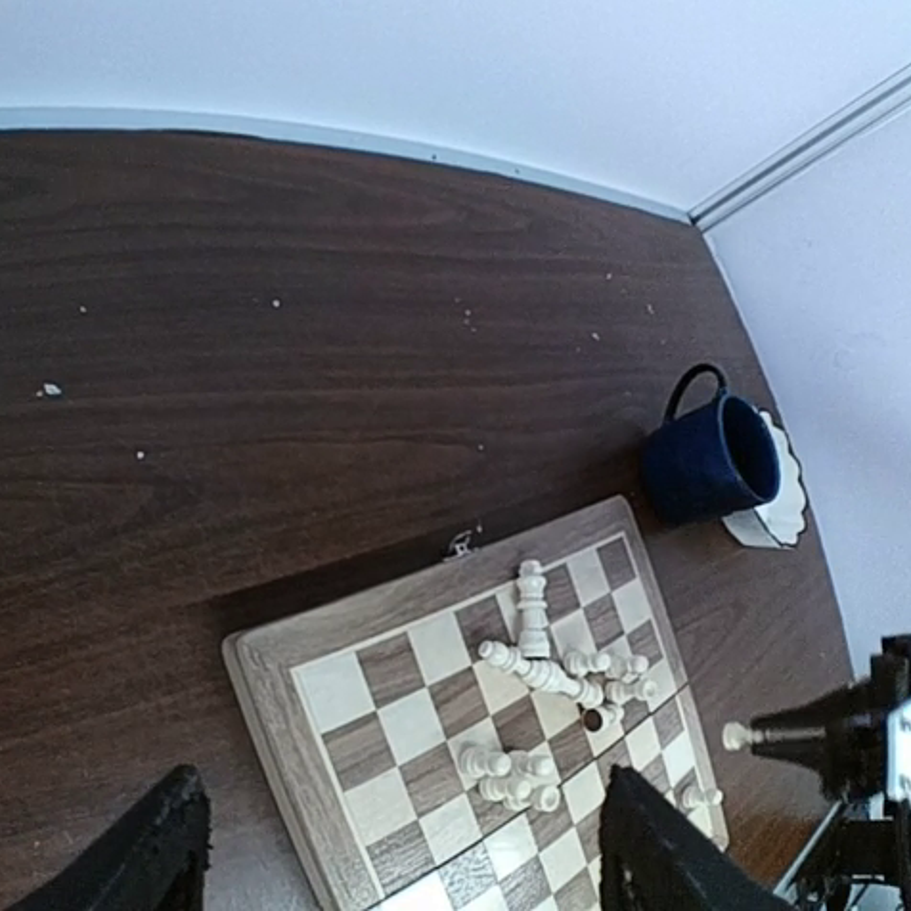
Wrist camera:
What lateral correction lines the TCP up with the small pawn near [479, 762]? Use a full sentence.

I need to move sideways to line up with the small pawn near [479, 762], and the move is 3.8 cm right.

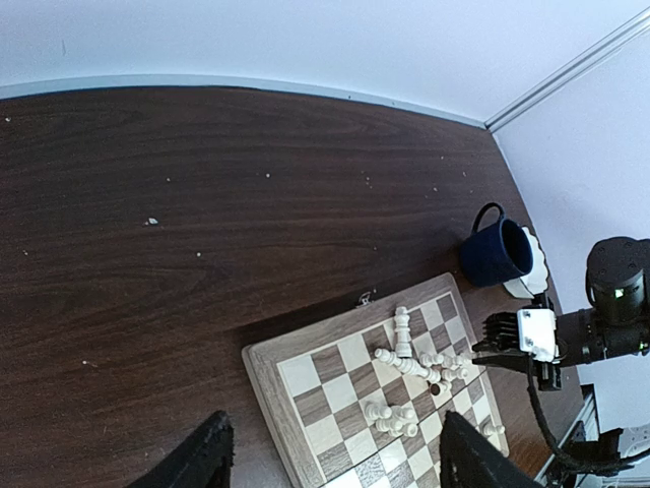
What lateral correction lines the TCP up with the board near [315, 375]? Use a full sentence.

I need to move sideways to line up with the board, and the move is 2.0 cm left.

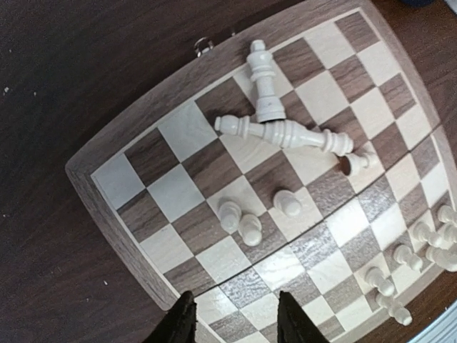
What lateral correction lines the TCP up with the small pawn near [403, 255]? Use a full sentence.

I need to move sideways to line up with the small pawn near [403, 255], and the move is 13.8 cm right.

